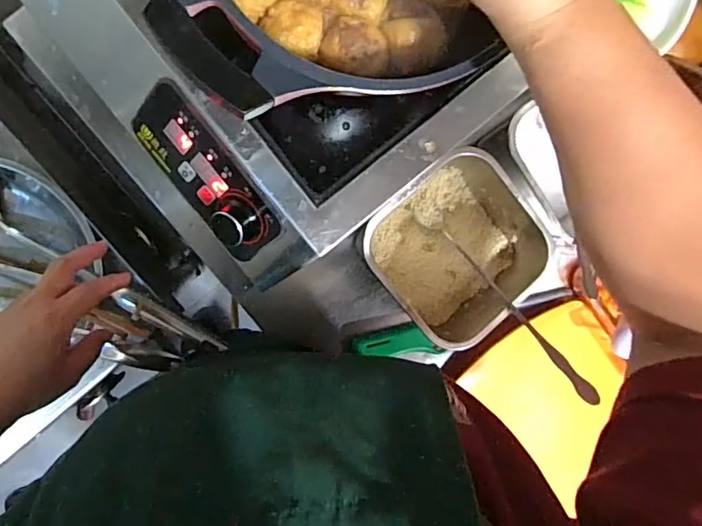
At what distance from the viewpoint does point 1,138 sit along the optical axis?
524mm

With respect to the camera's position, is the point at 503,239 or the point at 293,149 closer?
the point at 293,149

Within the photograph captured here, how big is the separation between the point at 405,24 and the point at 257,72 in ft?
0.462

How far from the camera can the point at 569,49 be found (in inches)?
10.81

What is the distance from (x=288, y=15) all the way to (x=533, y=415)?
48.4cm

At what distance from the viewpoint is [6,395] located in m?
0.323

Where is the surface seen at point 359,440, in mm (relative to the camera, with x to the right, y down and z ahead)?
(4, 100, 287)

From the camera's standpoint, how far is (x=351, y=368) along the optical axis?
32.4cm

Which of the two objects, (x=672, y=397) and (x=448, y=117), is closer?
(x=672, y=397)

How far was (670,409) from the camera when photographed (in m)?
0.264

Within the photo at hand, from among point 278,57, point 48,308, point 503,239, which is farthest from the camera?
point 503,239

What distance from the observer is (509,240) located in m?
0.546

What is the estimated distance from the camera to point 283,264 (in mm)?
453

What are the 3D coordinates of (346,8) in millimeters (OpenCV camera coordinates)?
(-4, -192, 388)

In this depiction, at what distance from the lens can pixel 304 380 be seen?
1.022 ft

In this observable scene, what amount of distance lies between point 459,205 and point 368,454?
0.332 meters

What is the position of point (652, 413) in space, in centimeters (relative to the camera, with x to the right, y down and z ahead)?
(15.0, 7.6, 27.0)

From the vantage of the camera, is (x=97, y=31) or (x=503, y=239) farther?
(x=503, y=239)

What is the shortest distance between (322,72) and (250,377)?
192 millimetres

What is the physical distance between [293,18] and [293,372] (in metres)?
0.252

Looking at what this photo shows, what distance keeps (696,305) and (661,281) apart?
19 millimetres

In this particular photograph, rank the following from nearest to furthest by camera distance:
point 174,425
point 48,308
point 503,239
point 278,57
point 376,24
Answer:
point 174,425 < point 278,57 < point 48,308 < point 376,24 < point 503,239

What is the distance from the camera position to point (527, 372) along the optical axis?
600 mm
